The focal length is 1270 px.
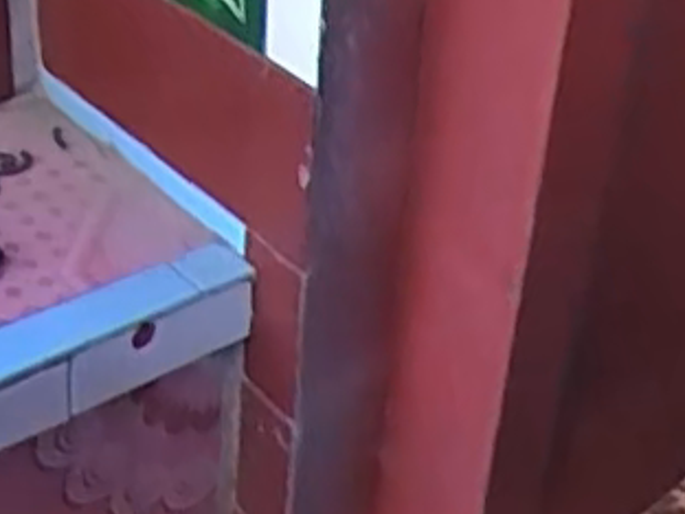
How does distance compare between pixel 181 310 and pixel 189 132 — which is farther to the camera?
pixel 189 132

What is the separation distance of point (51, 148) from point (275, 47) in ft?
1.02

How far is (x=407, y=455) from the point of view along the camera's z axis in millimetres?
1106

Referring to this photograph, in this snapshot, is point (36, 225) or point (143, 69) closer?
point (36, 225)

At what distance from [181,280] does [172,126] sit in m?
0.32

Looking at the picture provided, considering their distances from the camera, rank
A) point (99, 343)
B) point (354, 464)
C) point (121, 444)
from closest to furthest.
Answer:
point (99, 343)
point (121, 444)
point (354, 464)

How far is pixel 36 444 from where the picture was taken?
921 mm

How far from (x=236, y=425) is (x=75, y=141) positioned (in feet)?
0.92

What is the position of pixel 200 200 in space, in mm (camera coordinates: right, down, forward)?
(-112, -44, 1002)

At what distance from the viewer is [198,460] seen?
1067 millimetres

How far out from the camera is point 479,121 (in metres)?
0.95

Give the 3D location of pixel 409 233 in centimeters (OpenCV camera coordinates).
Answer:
(5.0, -1.7, 95.5)

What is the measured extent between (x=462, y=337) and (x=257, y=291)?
0.549 feet

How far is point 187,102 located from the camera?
3.882ft

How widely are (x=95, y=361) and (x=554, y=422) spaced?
574 millimetres

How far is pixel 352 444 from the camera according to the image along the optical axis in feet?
3.67

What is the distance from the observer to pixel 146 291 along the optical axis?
0.94 metres

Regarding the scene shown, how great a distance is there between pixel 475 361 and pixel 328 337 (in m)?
0.12

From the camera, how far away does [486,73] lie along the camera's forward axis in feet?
3.11

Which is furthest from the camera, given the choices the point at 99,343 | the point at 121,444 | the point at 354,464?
the point at 354,464

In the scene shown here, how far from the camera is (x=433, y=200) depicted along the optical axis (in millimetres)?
949

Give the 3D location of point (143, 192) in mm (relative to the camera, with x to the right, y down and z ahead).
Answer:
(-163, -53, 1037)

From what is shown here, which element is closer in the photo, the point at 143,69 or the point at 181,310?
the point at 181,310
